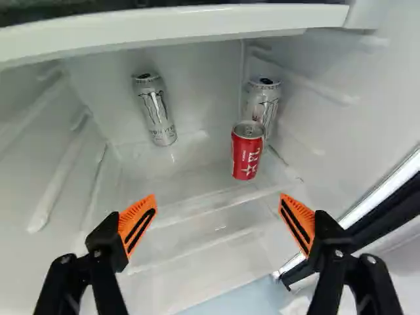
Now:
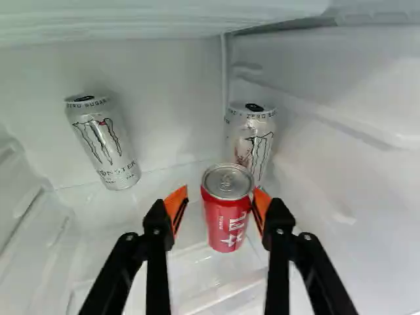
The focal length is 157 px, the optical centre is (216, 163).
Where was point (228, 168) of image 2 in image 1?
[248, 123]
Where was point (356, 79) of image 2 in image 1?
[329, 63]
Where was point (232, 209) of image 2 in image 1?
[251, 146]
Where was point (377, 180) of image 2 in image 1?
[336, 125]
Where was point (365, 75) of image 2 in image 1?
[333, 61]
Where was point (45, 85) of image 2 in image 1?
[111, 65]
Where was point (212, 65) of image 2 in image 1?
[232, 46]
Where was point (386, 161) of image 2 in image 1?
[341, 113]
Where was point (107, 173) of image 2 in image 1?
[157, 132]
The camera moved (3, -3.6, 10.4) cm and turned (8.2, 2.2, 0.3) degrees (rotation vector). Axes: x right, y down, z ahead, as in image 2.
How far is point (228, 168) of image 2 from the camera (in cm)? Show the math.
Match in image 1: (248, 123)
Lens distortion: small
Corrected for the turn = (248, 123) rotated by (-8.2, -2.2, -0.3) degrees = (241, 146)
Disparity in y = 146 - 168 = -22 px
Pixels from centre = 146 - 163 = -17 px
Depth = (focal length · move down - pixels from centre · move ahead) / disparity = (157 · (-3.6) - (-17) · 10.4) / (-22) = (-565.2 - (-176.8)) / (-22) = -388.4 / (-22) = 17.7 cm
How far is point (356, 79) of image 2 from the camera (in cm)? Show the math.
Match in image 1: (329, 63)
Lens distortion: small
Corrected for the turn = (329, 63) rotated by (-8.2, -2.2, -0.3) degrees = (312, 94)
Disparity in x = 312 - 356 = -44 px
Pixels from centre = 312 - 216 = 96 px
Depth = (focal length · move right - pixels from centre · move ahead) / disparity = (157 · 3 - 96 · 10.4) / (-44) = (471 - 998.4) / (-44) = -527.4 / (-44) = 12.0 cm
